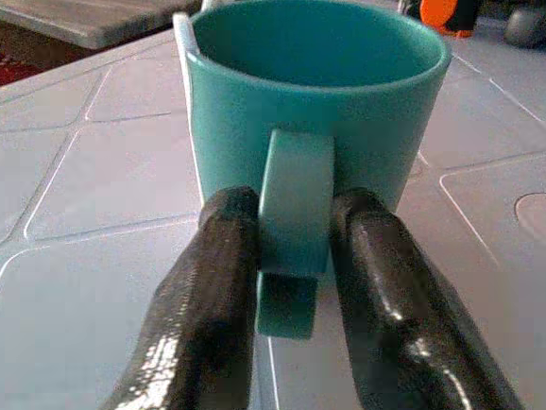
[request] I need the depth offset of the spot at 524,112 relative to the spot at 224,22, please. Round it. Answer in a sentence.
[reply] The spot at 524,112 is 5 inches farther back.
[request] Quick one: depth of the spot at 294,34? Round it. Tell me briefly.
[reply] Maybe 6 inches.
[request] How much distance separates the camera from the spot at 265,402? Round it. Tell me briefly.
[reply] 5 inches, roughly.
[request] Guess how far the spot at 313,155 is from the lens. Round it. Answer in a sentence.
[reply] The spot at 313,155 sits about 3 inches away.
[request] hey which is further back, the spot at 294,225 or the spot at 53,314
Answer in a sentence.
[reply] The more distant is the spot at 53,314.
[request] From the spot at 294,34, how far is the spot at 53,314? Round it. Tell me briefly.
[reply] Close to 6 inches.
